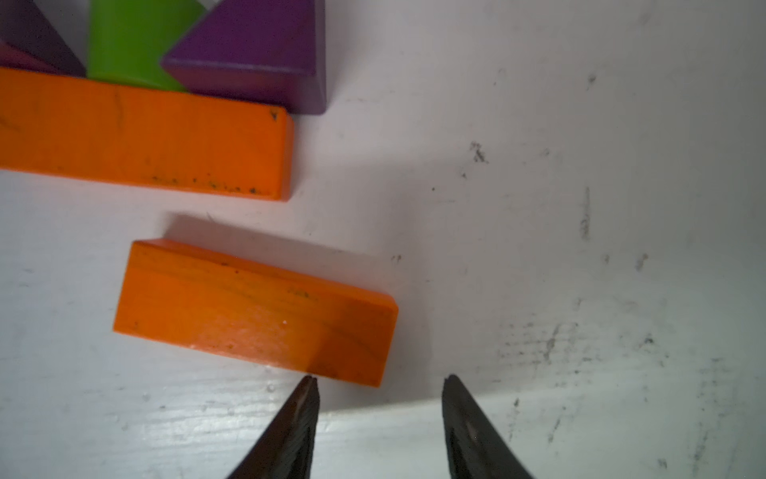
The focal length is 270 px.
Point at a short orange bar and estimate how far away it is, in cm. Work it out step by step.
Pixel: (252, 308)
Edges: (123, 282), (392, 340)
Span in the image = sqrt((392 - 123)^2 + (340 - 282)^2) = 275 px
True span: about 8.7 cm
Depth = focal length * true span / span in the image = 270 * 8.7 / 275 = 8.5 cm
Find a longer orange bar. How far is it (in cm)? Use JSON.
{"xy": [140, 132], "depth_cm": 8.3}
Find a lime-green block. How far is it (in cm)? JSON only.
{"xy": [132, 40], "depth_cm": 8.3}
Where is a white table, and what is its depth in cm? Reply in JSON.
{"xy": [539, 208], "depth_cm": 11.4}
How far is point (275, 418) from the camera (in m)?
0.073
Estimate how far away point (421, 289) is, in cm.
11.0
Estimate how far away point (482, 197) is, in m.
0.111
